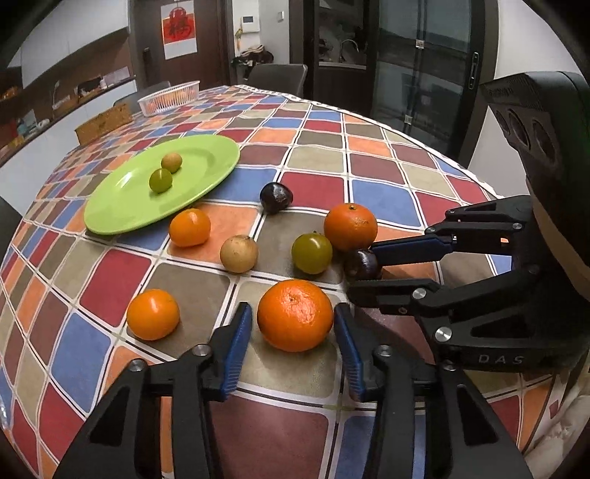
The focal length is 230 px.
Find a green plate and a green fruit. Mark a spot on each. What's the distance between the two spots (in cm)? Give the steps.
Green plate: at (124, 203), depth ≈ 21.7 cm
Green fruit: at (312, 248), depth ≈ 14.6 cm
Difference across the image ≈ 22.6 cm
Depth difference = 21.7 − 14.6 = 7.1 cm
Straight-line distance = √(difference across the image² + depth difference²) = √(22.6² + 7.1²) = 23.7 cm
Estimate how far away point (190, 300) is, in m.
0.143
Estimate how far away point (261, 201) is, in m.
0.195
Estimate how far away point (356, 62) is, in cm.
209.7
